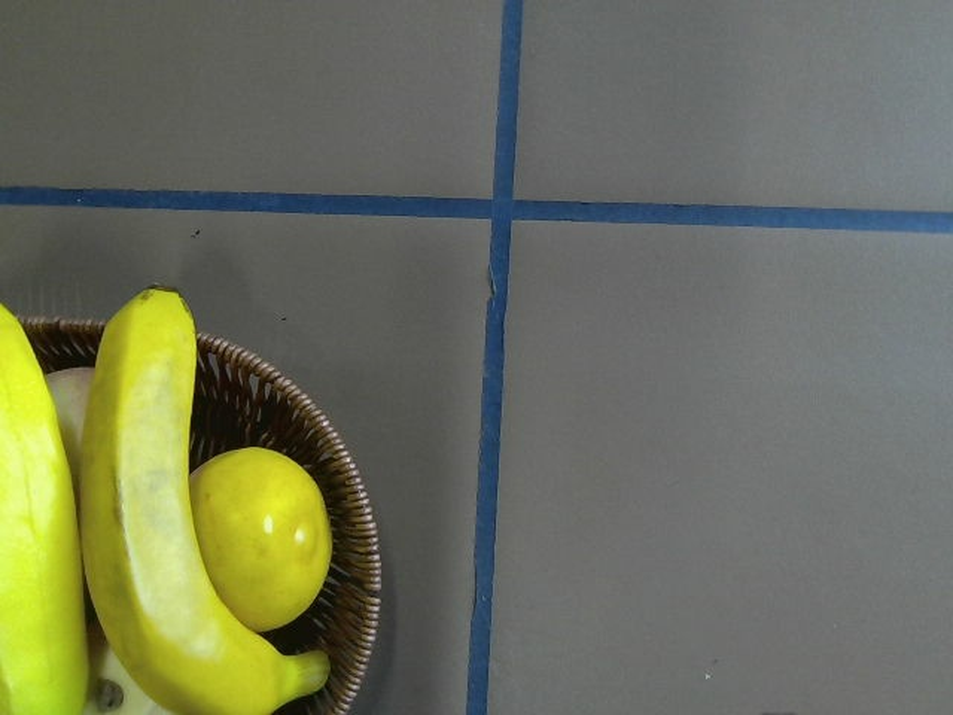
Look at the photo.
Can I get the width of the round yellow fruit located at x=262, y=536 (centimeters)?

5.4

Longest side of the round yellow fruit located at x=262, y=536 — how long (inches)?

3.0

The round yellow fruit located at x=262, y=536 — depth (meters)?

0.276

